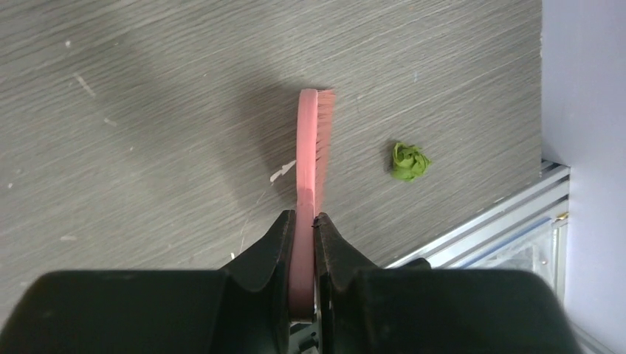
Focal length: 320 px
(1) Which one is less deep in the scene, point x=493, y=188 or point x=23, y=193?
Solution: point x=23, y=193
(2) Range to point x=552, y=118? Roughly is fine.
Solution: 36 cm
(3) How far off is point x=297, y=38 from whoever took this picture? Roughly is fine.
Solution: 24 cm
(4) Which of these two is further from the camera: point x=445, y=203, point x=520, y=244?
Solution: point x=520, y=244
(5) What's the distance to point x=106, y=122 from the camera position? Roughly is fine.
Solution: 22 cm
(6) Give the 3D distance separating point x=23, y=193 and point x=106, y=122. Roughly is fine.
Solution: 8 cm
